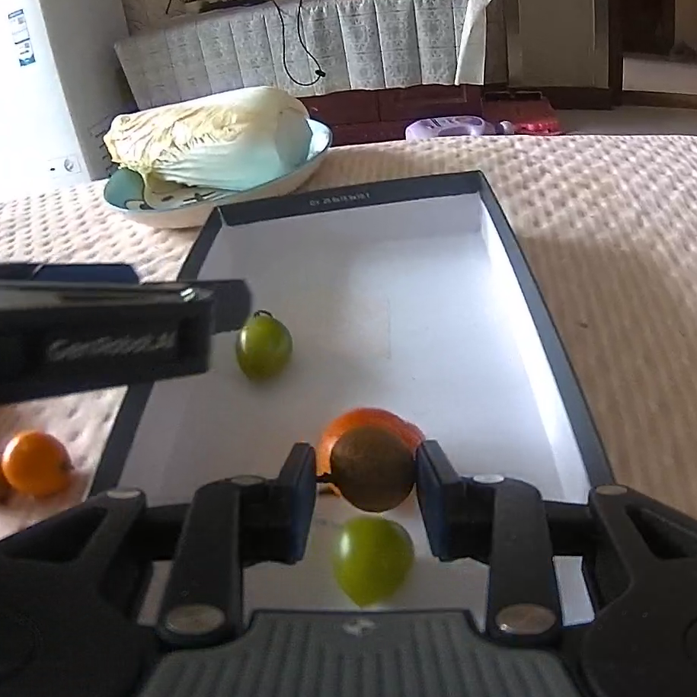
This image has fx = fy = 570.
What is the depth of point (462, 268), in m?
0.33
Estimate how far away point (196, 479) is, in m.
0.23
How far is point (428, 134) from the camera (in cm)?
160.1
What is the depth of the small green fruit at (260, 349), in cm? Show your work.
Physical size ~ 3.0 cm
Edge pixels: (243, 372), (282, 323)
Apparent size = sqrt((282 - 243)**2 + (372 - 323)**2) = 63 px
Distance from the camera = focal length * physical size / apparent size = 570 * 3.0 / 63 = 27.1 cm
